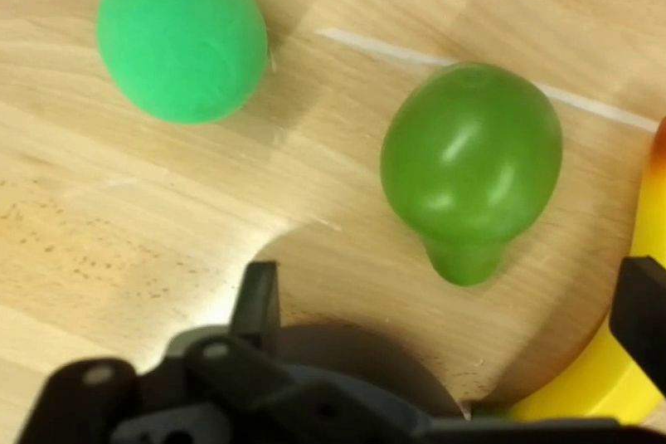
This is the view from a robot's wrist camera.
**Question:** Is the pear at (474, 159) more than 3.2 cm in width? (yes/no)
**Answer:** yes

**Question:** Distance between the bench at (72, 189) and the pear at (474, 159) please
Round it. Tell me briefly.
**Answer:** 21 cm

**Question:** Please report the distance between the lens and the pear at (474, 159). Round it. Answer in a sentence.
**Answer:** Its depth is about 20 cm.

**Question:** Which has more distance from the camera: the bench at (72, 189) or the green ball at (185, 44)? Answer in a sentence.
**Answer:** The bench is further.

